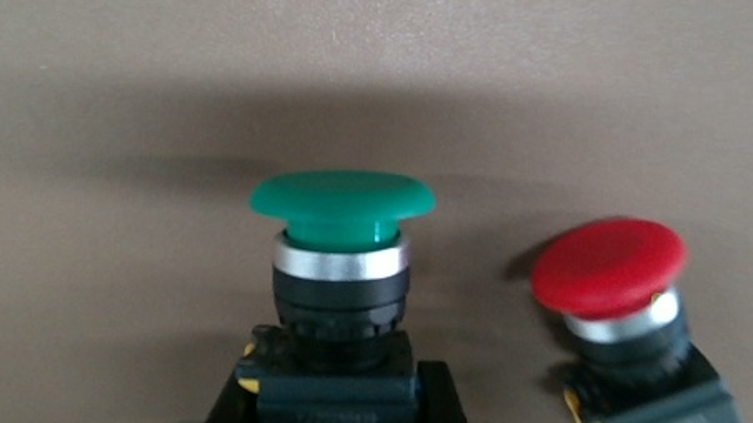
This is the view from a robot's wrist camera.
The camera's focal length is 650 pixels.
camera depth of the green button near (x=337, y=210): 13 cm
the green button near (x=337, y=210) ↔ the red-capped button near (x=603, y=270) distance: 7 cm
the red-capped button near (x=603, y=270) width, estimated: 4 cm
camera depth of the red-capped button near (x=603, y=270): 16 cm
